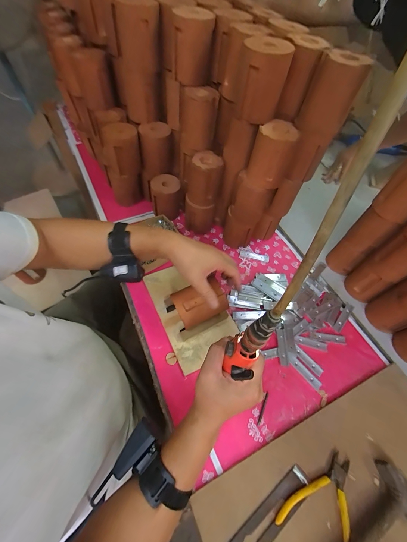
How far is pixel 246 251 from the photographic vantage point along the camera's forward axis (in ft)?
2.079

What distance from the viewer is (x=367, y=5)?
67.9 cm

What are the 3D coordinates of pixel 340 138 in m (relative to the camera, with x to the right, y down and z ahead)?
(0.545, -0.528, 0.928)

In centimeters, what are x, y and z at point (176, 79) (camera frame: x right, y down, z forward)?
(-5.7, -40.7, 49.4)

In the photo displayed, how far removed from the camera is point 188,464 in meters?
0.299

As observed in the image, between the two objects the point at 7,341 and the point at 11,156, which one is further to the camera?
the point at 11,156

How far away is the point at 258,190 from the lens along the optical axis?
484 millimetres

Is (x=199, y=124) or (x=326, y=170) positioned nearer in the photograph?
(x=199, y=124)

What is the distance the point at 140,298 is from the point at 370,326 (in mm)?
533

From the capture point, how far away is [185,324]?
0.460 m

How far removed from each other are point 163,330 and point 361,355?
16.96 inches

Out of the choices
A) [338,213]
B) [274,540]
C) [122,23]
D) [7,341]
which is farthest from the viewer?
[122,23]

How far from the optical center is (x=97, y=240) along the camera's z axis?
1.287ft

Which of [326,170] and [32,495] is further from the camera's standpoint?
[326,170]

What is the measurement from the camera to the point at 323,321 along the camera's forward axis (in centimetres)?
53.2

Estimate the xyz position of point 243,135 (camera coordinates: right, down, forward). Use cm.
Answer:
(7.8, -26.7, 45.9)

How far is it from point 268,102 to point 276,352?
0.485 meters

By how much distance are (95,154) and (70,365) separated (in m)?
0.643

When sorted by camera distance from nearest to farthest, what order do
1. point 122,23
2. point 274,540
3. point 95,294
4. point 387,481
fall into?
1. point 274,540
2. point 387,481
3. point 122,23
4. point 95,294

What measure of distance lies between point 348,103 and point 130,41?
16.66 inches

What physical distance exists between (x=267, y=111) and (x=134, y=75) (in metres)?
0.288

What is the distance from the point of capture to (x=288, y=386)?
1.535 feet

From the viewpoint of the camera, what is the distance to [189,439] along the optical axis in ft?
0.998
